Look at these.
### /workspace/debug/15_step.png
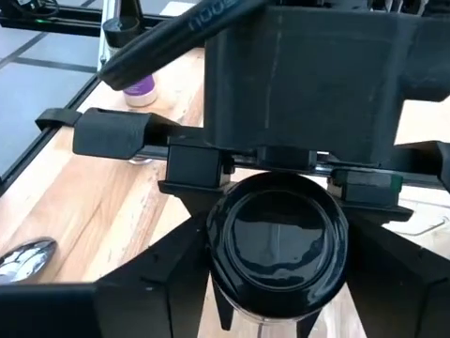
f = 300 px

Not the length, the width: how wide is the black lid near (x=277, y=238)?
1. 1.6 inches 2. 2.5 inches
1.
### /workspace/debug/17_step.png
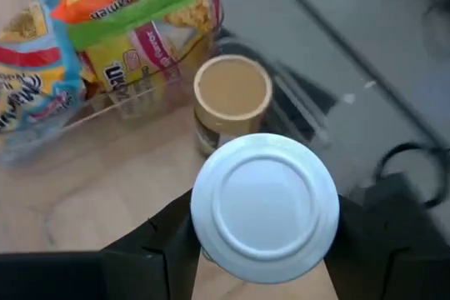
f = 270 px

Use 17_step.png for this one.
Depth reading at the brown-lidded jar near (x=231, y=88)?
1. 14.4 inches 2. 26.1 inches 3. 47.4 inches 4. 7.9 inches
4.
